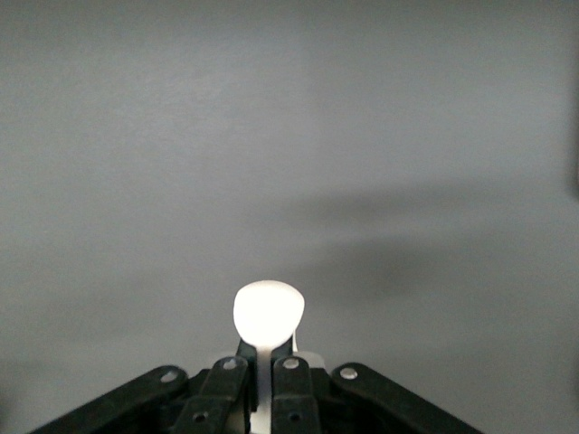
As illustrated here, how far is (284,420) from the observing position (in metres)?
0.09

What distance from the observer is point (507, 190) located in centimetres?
35.0

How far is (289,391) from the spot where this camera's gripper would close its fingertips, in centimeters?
6.3

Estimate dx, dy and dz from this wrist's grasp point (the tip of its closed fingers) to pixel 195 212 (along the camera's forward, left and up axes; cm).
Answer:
(18.6, 8.6, 7.0)

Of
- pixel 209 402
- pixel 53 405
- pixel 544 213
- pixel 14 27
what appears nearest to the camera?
pixel 209 402

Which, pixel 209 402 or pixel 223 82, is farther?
pixel 223 82

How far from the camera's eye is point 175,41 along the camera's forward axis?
0.32m

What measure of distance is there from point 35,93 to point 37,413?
348 mm

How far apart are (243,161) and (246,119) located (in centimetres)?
3.9

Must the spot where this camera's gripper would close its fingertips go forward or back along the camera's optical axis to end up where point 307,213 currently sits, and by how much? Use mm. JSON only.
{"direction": "forward", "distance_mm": 188}

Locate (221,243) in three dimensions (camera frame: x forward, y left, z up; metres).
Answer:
(0.357, 0.072, -0.023)

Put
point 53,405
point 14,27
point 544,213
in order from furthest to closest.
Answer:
point 53,405, point 544,213, point 14,27

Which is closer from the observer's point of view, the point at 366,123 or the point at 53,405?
the point at 366,123

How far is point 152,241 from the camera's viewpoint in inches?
13.99

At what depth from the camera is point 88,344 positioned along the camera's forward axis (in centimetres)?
37.8

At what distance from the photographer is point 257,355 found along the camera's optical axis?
134mm

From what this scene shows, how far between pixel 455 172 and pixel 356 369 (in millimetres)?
289

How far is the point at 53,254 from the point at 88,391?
0.528 feet

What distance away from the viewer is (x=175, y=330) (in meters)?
0.38

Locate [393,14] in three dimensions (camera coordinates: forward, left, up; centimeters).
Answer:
(31.5, -9.1, 18.7)

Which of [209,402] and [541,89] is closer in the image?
[209,402]

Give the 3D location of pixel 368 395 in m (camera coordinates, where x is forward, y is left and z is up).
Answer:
(0.100, -0.022, -0.050)

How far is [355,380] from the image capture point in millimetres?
108

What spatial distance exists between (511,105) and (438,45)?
92 millimetres

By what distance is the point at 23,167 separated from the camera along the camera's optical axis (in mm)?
337

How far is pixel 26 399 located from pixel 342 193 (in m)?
0.42

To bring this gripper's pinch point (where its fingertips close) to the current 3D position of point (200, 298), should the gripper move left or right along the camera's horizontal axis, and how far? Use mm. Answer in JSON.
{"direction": "left", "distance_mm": 87}
